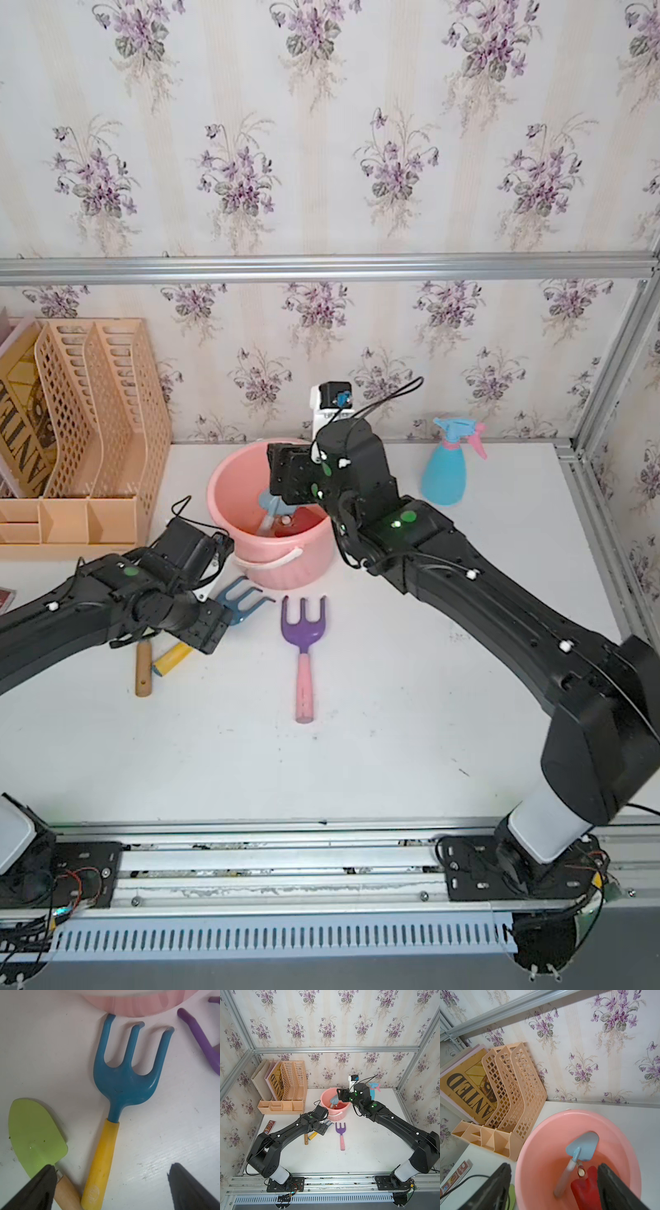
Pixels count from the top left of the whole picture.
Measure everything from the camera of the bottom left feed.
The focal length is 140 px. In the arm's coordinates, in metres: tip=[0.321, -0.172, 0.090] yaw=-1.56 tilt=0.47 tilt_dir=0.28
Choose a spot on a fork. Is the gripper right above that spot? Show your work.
Fork: at (127, 1073)
Spot straight below the gripper: (122, 1132)
Gap right in the image ≈ 0.007 m
Gap up in the image ≈ 0.065 m
Image right, in the arm's axes = (cos(yaw), sin(yaw)) = (cos(-1.56), sin(-1.56)) = (0.011, -1.000)
Image up, in the arm's axes = (-sin(yaw), cos(yaw)) = (1.000, 0.011)
Move = gap right × image right + gap up × image up = 0.007 × (0.011, -1.000) + 0.065 × (1.000, 0.011) = (0.065, -0.006) m
Goal = tip + move = (0.321, -0.172) + (0.065, -0.006) = (0.386, -0.178) m
Length of the move = √(0.065² + (-0.006)²) = 0.065 m
Lined up (within 0.02 m)? 0.065 ≥ 0.02, so no
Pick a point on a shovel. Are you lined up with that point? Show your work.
Shovel: at (36, 1133)
Spot straight below the gripper: (122, 1132)
Gap right in the image ≈ -0.108 m
Gap up in the image ≈ -0.002 m
Image right, in the arm's axes = (cos(yaw), sin(yaw)) = (cos(-1.56), sin(-1.56)) = (0.011, -1.000)
Image up, in the arm's axes = (-sin(yaw), cos(yaw)) = (1.000, 0.011)
Move = gap right × image right + gap up × image up = -0.108 × (0.011, -1.000) + (-0.002) × (1.000, 0.011) = (-0.003, 0.108) m
Goal = tip + move = (0.321, -0.172) + (-0.003, 0.108) = (0.318, -0.064) m
Length of the move = √((-0.003)² + 0.108²) = 0.108 m
Lined up (within 0.02 m)? 0.108 ≥ 0.02, so no
